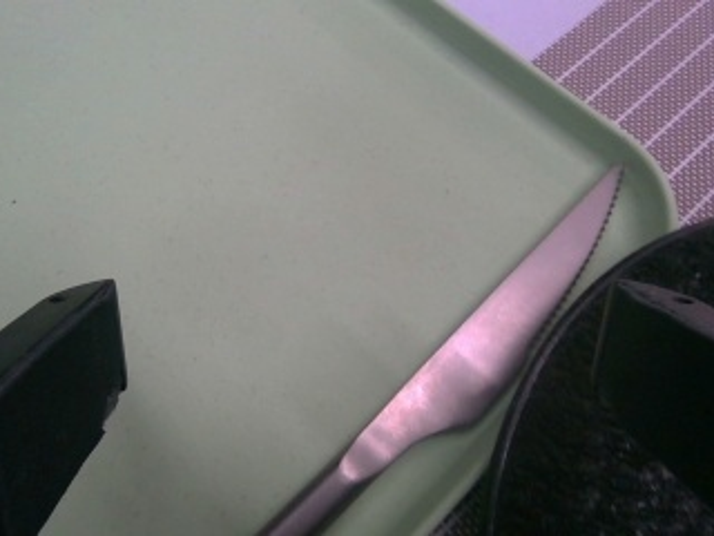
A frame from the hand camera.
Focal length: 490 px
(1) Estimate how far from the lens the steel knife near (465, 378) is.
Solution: Around 142 millimeters.
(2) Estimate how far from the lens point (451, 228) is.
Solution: Around 161 millimeters.
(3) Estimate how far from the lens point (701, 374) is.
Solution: Around 75 millimeters.
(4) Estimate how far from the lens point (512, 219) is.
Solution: Around 163 millimeters.
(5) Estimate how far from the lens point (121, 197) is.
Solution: Around 157 millimeters.
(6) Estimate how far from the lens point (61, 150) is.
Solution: Around 161 millimeters.
